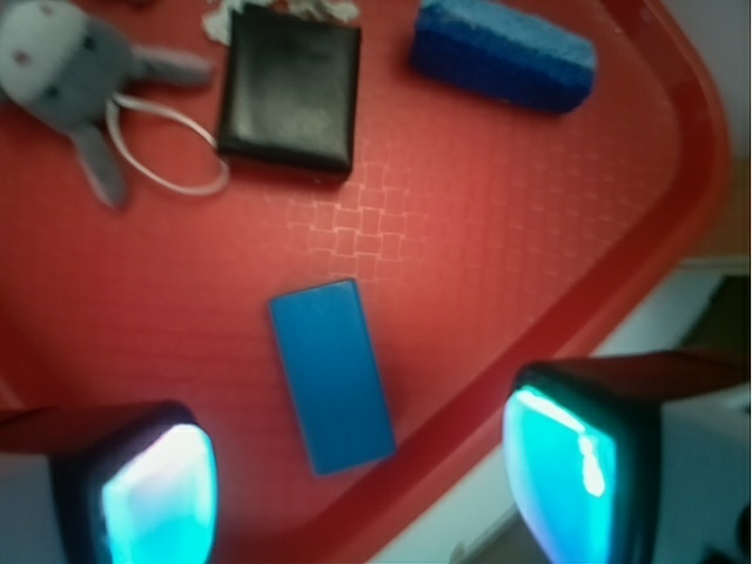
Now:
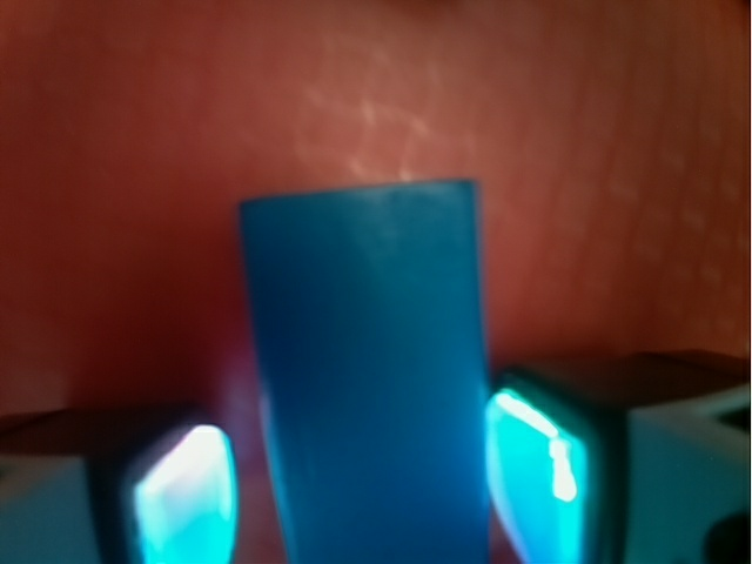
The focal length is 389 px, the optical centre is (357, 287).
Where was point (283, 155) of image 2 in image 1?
[274, 272]
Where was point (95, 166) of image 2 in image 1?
[197, 289]
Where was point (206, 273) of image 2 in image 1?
[249, 326]
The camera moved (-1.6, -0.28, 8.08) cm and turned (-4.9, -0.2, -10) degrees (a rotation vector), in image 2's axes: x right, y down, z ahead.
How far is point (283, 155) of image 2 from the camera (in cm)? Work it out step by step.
In image 1: (274, 272)
Lens distortion: small
With the camera's turn undone = (274, 272) rotated by (4.9, 0.2, 10) degrees = (282, 224)
Shift in y = 224 - 155 = 69 px
Pixels from centre = 224 - 287 = -63 px
Depth = (focal length * move down - pixels from centre * move ahead) / shift = (389 * (-0.28) - (-63) * 8.08) / 69 = (-108.92 - (-509.04)) / 69 = 400.12 / 69 = 5.8 cm
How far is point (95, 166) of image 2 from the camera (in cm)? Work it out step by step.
In image 1: (197, 289)
Lens distortion: too large to triangulate
Depth by eye ≈ 5.5 cm
